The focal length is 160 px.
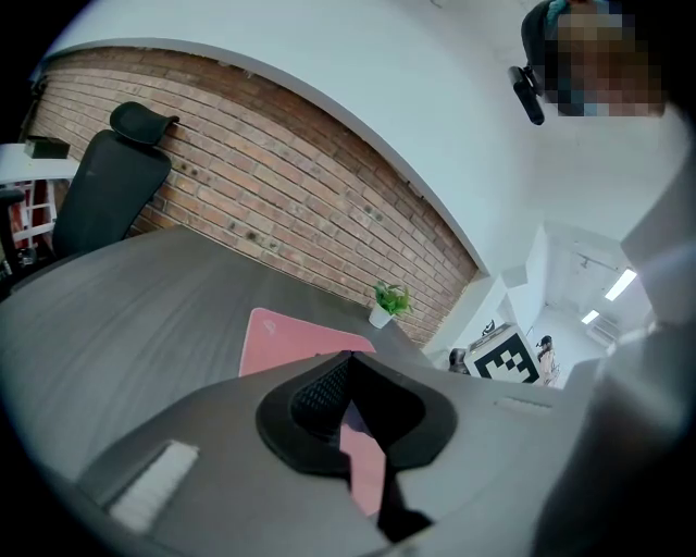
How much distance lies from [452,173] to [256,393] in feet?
3.234

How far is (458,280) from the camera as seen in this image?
1.166 metres

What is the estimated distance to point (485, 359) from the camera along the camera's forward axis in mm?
109

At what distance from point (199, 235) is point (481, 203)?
1452mm

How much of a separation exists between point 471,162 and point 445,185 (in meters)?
0.278

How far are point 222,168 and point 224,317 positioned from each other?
0.577m

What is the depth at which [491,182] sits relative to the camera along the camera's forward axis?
2.533 feet

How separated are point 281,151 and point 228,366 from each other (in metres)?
0.710

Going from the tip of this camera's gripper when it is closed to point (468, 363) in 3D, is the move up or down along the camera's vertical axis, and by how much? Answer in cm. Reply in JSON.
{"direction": "down", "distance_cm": 2.8}

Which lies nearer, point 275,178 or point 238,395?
point 238,395

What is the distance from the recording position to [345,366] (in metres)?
0.093

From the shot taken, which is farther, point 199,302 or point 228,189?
point 228,189

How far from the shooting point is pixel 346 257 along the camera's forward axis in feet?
2.569

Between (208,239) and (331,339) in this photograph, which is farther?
(208,239)

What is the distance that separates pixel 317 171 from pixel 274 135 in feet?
0.749

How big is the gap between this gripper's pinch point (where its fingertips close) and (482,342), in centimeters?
14.1

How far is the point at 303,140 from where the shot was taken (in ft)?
1.775

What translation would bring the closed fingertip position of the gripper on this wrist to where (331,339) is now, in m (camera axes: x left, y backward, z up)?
(0.061, -0.345, -0.143)

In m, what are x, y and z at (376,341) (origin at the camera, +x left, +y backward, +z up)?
(-0.107, -0.609, -0.268)

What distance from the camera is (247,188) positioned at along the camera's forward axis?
53.9cm

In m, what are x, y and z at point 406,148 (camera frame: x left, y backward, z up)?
(-0.229, -0.551, 0.504)

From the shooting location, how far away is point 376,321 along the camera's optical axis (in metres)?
0.731

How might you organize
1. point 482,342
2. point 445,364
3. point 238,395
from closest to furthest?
1. point 238,395
2. point 482,342
3. point 445,364

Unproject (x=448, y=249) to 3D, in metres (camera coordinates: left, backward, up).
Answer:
(-0.672, -1.009, 0.157)

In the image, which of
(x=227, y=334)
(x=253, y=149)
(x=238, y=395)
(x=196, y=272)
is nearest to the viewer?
(x=238, y=395)

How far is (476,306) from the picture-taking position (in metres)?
1.117

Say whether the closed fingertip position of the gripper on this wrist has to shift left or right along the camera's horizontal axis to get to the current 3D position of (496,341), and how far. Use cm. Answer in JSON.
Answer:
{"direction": "right", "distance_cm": 12.4}
